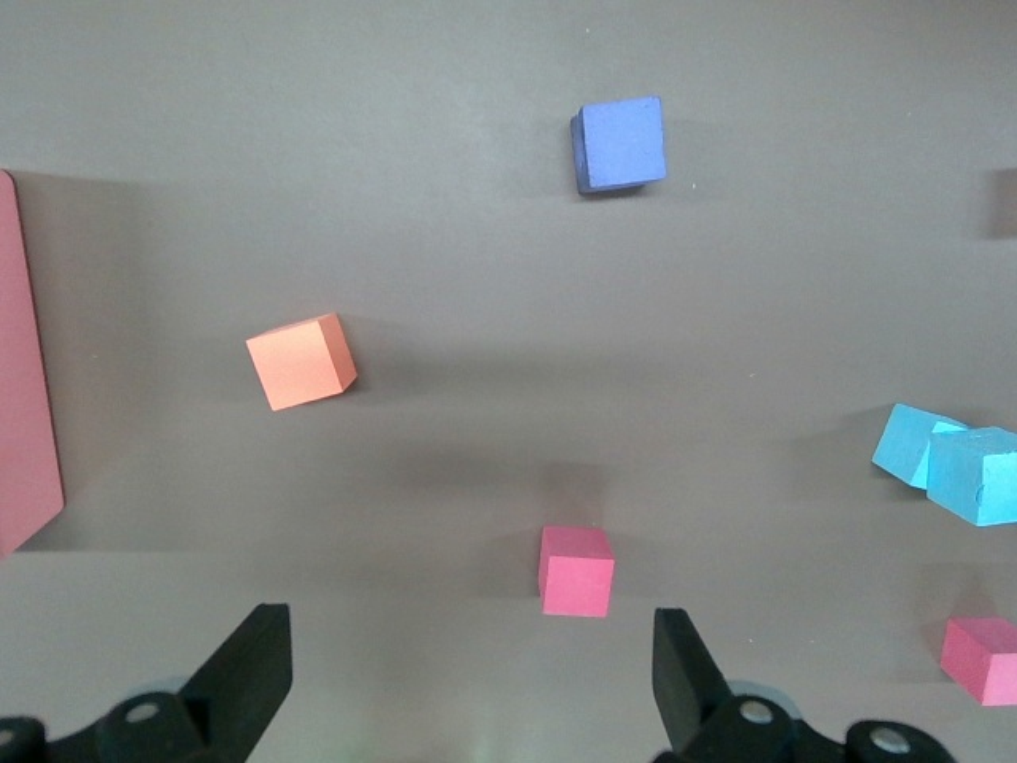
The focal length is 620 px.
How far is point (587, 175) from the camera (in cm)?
47.5
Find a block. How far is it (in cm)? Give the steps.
Pixel: (302, 358)
Endpoints: (259, 377), (347, 348)
Apparent span = sqrt((347 - 259)**2 + (377 - 348)**2) = 93 px
Actual span ~ 7.3 cm
Depth = focal length * actual span / apparent span = 620 * 7.3 / 93 = 48.7 cm
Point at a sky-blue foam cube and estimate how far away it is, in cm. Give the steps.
Pixel: (901, 452)
Endpoints: (899, 479), (932, 414)
Apparent span = sqrt((932 - 899)**2 + (479 - 414)**2) = 73 px
Actual span ~ 6.5 cm
Depth = focal length * actual span / apparent span = 620 * 6.5 / 73 = 55.2 cm
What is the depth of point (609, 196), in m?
0.52
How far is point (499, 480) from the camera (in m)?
0.58
